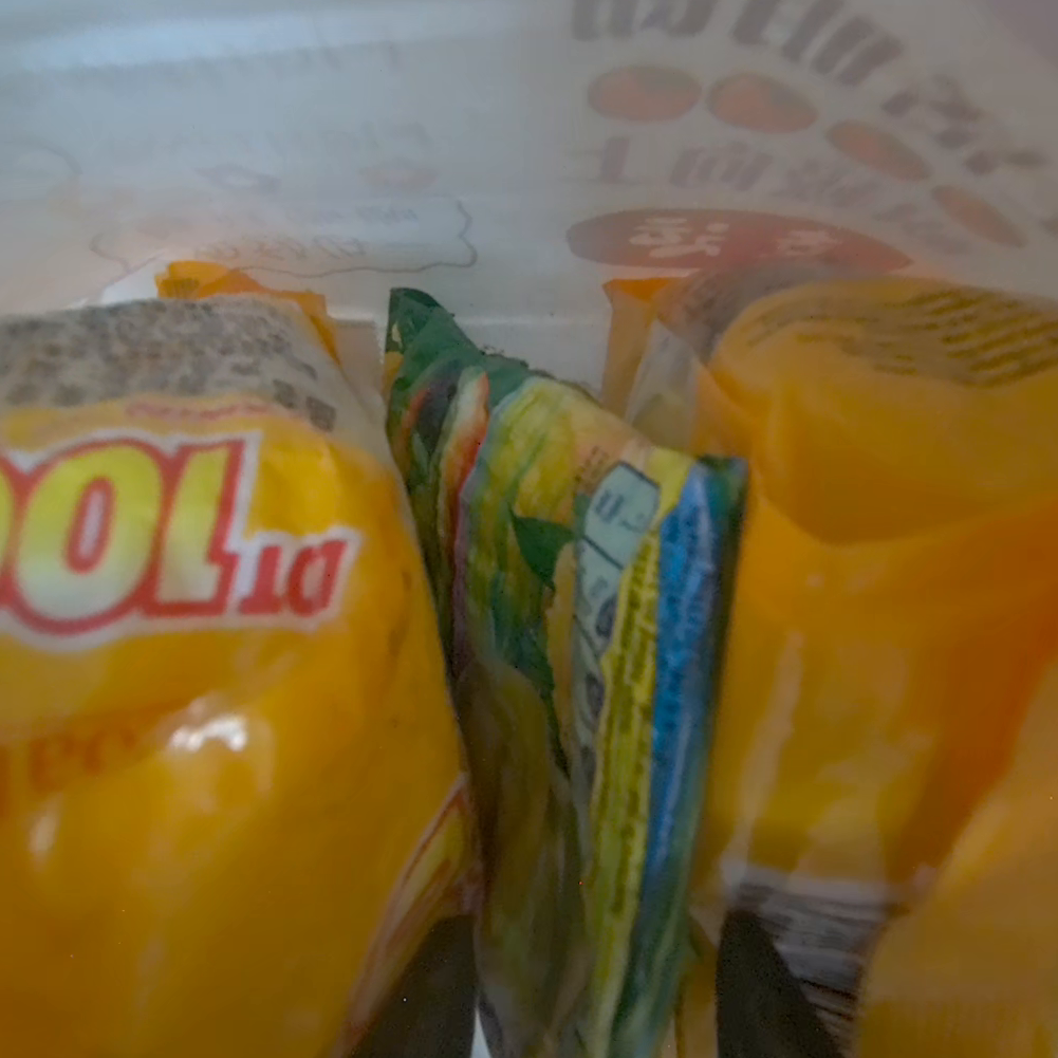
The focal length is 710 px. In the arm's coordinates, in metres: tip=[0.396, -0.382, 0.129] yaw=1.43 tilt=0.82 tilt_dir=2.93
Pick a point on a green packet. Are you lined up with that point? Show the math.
Green packet: pixel (575, 527)
Where the gripper would land if lowered vertically: (581, 954)
Gap right in the image ≈ -0.003 m
Gap up in the image ≈ 0.047 m
Image right, in the arm's axes = (cos(yaw), sin(yaw)) = (cos(1.43), sin(1.43)) = (0.140, 0.990)
Image up, in the arm's axes = (-sin(yaw), cos(yaw)) = (-0.990, 0.140)
Move = gap right * image right + gap up * image up = -0.003 * (0.140, 0.990) + 0.047 * (-0.990, 0.140) = (-0.047, 0.004) m
Target = tip + move = (0.396, -0.382) + (-0.047, 0.004) = (0.349, -0.378) m
Length of the move = sqrt((-0.047)^2 + 0.004^2) = 0.047 m
Lined up (within 0.02 m)? 0.047 >= 0.02, so no
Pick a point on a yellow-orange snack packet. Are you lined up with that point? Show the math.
Yellow-orange snack packet: pixel (104, 695)
Where the gripper would land if lowered vertically: (581, 954)
Gap right in the image ≈ -0.048 m
Gap up in the image ≈ 0.026 m
Image right, in the arm's axes = (cos(yaw), sin(yaw)) = (cos(1.43), sin(1.43)) = (0.140, 0.990)
Image up, in the arm's axes = (-sin(yaw), cos(yaw)) = (-0.990, 0.140)
Move = gap right * image right + gap up * image up = -0.048 * (0.140, 0.990) + 0.026 * (-0.990, 0.140) = (-0.032, -0.044) m
Target = tip + move = (0.396, -0.382) + (-0.032, -0.044) = (0.364, -0.426) m
Length of the move = sqrt((-0.032)^2 + (-0.044)^2) = 0.054 m
Lined up (within 0.02 m)? 0.054 >= 0.02, so no
